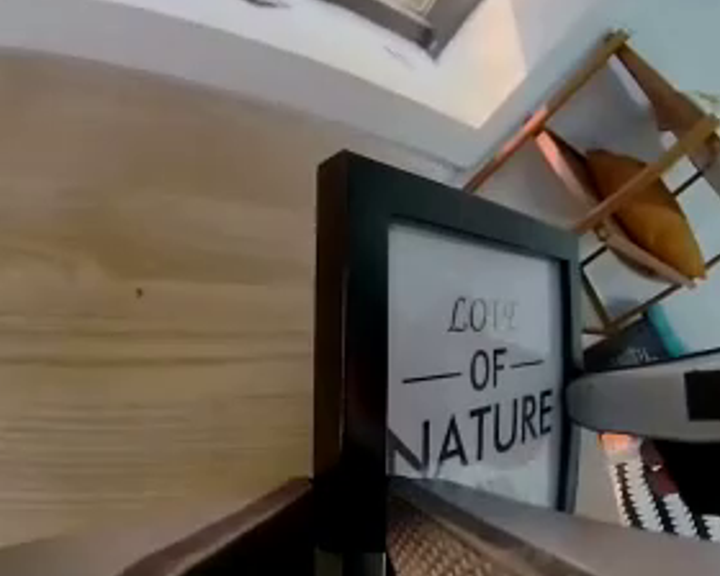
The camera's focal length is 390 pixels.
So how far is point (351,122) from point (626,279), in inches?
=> 53.3 in.
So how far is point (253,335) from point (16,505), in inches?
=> 9.8 in.
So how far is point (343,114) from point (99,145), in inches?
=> 16.0 in.
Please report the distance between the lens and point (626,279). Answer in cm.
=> 141.4 cm.
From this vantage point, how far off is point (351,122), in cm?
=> 67.4 cm.
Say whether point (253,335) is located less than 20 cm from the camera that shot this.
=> No.
